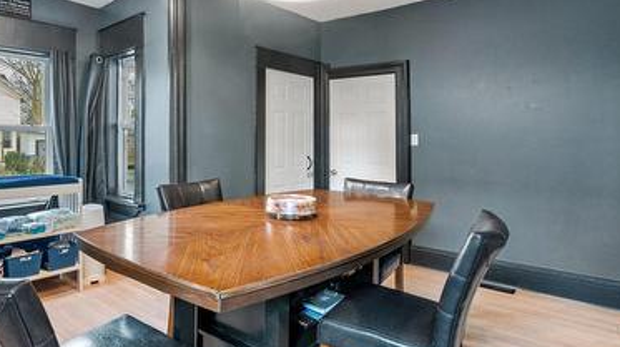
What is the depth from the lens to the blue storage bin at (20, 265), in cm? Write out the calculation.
Edge pixels: (3, 264), (41, 264)
Actual span parallel to the image plane ≈ 28.9 cm
Span in the image = 41 − 3 = 38 px
Focal length ≈ 380 px
Distance = focal length × actual span ÷ span in the image = 380 × 28.9 ÷ 38 = 289.0 cm
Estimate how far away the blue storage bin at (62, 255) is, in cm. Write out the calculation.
Edge pixels: (43, 255), (78, 255)
Actual span parallel to the image plane ≈ 29.3 cm
Span in the image = 78 − 43 = 35 px
Distance = focal length × actual span ÷ span in the image = 380 × 29.3 ÷ 35 = 318.1 cm
